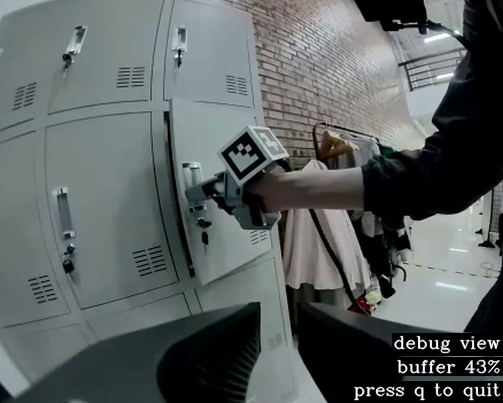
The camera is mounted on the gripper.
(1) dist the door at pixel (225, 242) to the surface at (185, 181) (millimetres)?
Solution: ~175 millimetres
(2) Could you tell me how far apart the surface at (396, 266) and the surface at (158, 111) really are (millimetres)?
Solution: ~2227 millimetres
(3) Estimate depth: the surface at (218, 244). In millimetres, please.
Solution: ~425 millimetres
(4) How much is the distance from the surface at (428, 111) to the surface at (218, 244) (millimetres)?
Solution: ~4785 millimetres
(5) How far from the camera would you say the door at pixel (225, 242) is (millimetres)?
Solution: ~438 millimetres
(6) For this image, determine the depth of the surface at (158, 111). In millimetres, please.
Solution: ~391 millimetres
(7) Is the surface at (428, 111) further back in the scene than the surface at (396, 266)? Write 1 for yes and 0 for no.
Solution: 1
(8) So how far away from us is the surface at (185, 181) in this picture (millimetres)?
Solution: ~375 millimetres
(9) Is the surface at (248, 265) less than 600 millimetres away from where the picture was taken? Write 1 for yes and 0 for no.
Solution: 1
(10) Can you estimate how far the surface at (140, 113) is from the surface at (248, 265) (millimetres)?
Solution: ~491 millimetres
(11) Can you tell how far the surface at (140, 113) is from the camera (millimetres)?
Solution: ~372 millimetres
